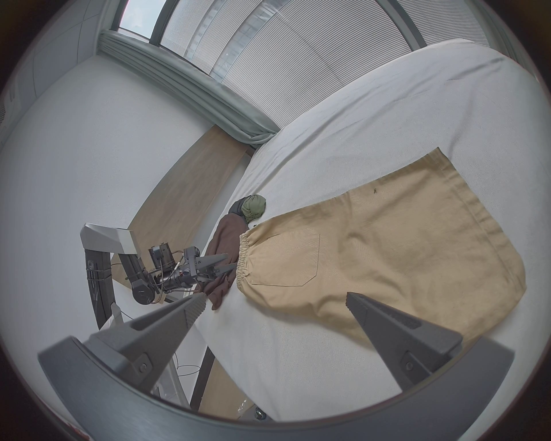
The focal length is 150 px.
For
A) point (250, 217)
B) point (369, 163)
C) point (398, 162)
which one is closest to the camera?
point (398, 162)

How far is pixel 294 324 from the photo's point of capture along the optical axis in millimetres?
224

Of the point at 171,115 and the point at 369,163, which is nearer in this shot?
the point at 369,163

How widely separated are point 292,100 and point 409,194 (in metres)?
1.238

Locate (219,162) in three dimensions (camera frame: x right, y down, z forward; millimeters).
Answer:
(-461, -482, 1143)

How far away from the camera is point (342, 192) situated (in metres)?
0.302

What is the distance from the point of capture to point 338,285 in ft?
0.669

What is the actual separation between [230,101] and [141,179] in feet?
2.990

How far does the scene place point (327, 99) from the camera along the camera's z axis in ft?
2.572

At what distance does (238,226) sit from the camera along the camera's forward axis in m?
0.559

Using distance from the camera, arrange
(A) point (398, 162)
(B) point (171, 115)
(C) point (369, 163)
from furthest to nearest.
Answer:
(B) point (171, 115)
(C) point (369, 163)
(A) point (398, 162)

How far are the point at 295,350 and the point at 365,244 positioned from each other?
0.204m

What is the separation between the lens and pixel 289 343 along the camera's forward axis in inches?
8.13

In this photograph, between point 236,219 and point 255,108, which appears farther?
point 255,108

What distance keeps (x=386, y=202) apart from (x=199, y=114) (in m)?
1.580

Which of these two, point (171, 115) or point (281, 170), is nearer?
point (281, 170)

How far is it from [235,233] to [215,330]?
1.099ft

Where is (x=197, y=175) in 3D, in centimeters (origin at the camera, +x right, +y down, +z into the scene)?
(-57.8, -34.2, 101.5)

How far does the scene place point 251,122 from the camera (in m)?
1.144

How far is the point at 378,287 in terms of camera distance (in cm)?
16.4

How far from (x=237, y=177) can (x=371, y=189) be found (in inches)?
45.22

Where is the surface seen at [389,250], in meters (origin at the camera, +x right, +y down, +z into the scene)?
(0.162, 0.042, 0.176)

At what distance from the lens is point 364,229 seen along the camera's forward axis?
22.2 cm
